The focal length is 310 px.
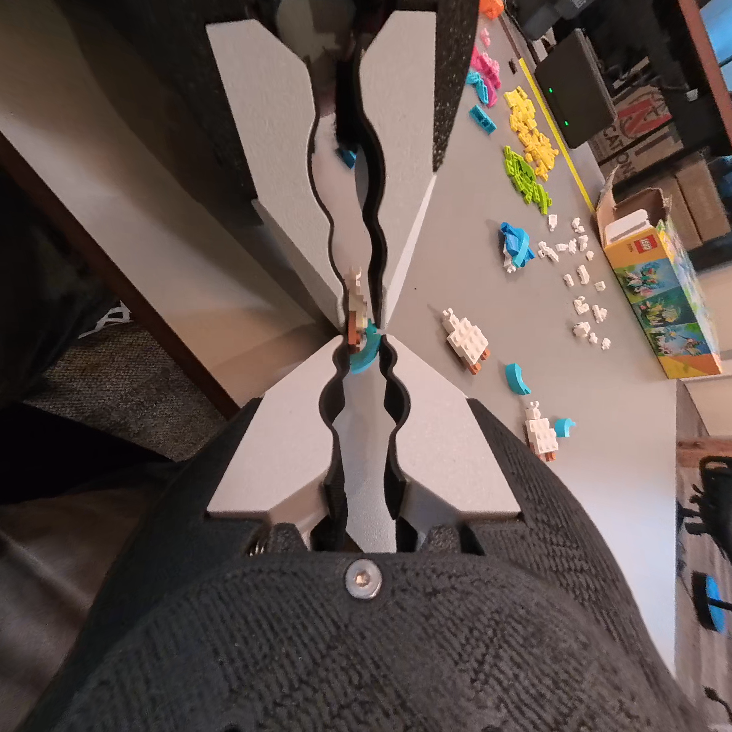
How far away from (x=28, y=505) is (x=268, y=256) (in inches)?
9.21

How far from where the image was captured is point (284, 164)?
99 mm

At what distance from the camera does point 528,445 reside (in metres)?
0.23

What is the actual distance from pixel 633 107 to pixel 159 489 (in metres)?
4.25

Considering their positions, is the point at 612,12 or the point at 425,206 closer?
the point at 425,206

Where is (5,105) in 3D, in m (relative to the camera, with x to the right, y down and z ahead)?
(-0.117, -0.085, 0.100)

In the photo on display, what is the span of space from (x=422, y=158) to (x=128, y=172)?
11.0 centimetres

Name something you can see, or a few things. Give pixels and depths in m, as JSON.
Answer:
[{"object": "printed box", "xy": [673, 301], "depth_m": 0.451}, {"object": "blue build", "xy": [515, 243], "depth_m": 0.268}, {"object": "loose teal curve", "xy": [517, 378], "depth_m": 0.229}, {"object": "desk", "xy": [495, 277], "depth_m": 0.260}]

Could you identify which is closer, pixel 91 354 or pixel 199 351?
pixel 199 351

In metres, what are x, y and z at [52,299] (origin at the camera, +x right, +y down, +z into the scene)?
(-0.265, -0.056, 0.259)

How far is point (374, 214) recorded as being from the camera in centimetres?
11.2

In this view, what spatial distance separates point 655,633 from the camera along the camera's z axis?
0.928ft

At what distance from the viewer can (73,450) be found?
0.26 metres

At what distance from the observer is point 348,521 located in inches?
5.39

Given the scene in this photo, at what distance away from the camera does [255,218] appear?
0.14 m

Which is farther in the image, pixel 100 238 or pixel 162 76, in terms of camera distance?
pixel 162 76

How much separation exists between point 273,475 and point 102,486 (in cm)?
25.5

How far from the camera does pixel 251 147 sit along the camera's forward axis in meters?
0.10
